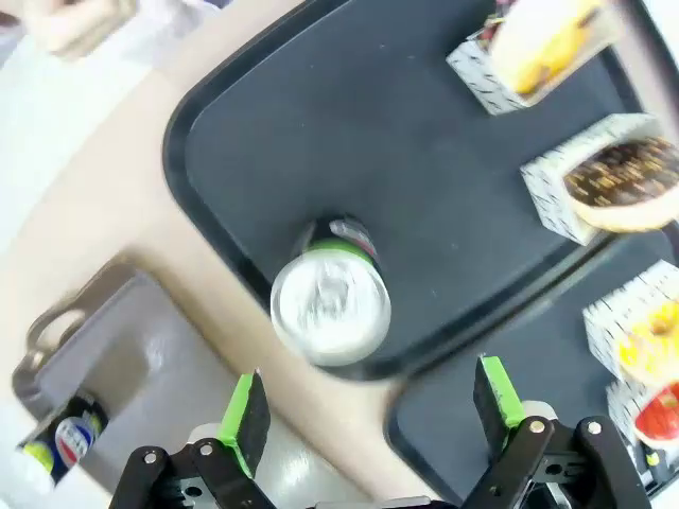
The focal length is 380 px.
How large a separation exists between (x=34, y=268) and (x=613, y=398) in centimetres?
58.6

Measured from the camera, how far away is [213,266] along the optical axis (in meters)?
0.279

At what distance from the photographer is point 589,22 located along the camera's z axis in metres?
0.156

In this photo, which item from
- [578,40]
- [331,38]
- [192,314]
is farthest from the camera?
[192,314]

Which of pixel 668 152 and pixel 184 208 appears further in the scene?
pixel 184 208

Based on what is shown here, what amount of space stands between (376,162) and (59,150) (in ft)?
0.846

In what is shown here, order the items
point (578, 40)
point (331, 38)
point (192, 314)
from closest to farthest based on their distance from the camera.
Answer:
point (578, 40) < point (331, 38) < point (192, 314)

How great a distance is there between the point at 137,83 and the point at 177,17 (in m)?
0.057

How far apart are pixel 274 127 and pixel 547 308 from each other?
258 millimetres

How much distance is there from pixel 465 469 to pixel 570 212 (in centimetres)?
28.0

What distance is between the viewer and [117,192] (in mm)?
257

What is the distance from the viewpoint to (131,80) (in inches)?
8.97

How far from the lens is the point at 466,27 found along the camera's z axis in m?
0.218

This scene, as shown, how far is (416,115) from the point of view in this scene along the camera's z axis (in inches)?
9.49

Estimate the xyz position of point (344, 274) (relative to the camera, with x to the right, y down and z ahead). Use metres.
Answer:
(-0.001, 0.000, 0.153)

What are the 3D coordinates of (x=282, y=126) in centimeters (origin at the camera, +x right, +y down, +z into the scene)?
(-4.3, -9.9, 24.4)

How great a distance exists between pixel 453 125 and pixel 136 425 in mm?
397

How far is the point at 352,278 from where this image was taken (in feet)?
0.502

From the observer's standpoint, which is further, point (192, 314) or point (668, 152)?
point (192, 314)

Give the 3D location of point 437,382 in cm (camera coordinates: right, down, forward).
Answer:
(7.8, 9.3, 31.3)

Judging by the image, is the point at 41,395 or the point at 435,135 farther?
the point at 41,395

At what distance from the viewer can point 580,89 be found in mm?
230

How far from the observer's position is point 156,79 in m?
0.229
